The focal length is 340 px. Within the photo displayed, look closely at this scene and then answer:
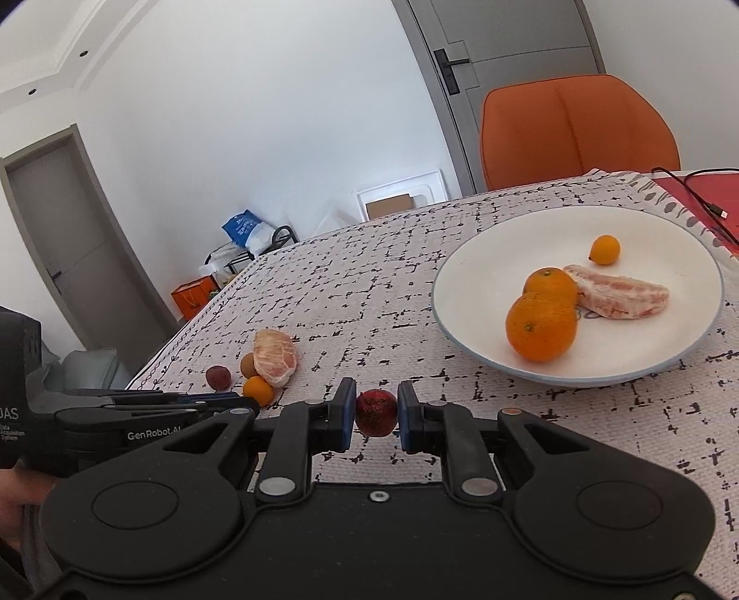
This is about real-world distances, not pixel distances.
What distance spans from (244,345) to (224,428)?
0.279 m

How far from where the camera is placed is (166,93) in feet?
5.237

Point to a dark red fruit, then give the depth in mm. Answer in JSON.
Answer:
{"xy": [377, 413], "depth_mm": 119}

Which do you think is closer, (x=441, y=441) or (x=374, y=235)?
(x=441, y=441)

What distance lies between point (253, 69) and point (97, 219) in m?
1.673

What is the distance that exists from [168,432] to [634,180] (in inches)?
21.30

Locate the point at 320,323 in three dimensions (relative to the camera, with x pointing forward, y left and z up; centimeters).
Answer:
(32.9, 5.7, -1.8)

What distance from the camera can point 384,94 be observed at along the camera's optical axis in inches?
56.89

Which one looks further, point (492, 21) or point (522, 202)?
point (492, 21)

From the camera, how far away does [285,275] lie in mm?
482

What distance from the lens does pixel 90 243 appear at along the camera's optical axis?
188.2cm

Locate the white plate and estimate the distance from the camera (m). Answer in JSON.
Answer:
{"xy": [485, 259], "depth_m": 0.270}

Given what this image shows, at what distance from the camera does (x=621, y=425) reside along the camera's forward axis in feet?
0.446

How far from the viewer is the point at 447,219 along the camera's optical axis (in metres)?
0.431

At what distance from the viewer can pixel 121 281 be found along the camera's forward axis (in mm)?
2131

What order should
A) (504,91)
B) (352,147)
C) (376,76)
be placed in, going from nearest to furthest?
1. (504,91)
2. (376,76)
3. (352,147)

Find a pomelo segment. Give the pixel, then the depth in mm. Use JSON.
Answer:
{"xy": [619, 296], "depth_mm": 178}

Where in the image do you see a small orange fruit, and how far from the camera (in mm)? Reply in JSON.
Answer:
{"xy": [605, 249], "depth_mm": 225}

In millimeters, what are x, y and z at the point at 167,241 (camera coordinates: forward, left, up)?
(2258, 1625, 490)

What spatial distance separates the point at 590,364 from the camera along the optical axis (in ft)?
0.555

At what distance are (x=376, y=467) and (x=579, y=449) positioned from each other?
133 millimetres
